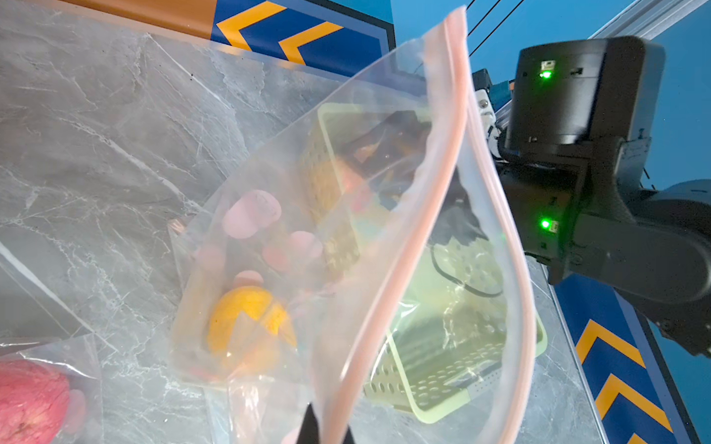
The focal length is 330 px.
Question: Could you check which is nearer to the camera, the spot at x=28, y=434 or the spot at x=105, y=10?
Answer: spot at x=28, y=434

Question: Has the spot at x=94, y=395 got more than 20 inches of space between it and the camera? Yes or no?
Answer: no

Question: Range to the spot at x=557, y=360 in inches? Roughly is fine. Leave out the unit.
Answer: 21

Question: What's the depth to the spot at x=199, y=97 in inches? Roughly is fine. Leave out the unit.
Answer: 14

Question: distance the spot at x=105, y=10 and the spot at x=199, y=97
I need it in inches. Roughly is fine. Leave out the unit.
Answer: 6

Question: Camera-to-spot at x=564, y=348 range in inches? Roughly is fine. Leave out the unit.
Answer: 21

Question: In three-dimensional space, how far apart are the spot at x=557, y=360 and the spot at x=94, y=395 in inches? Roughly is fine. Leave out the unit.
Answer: 23

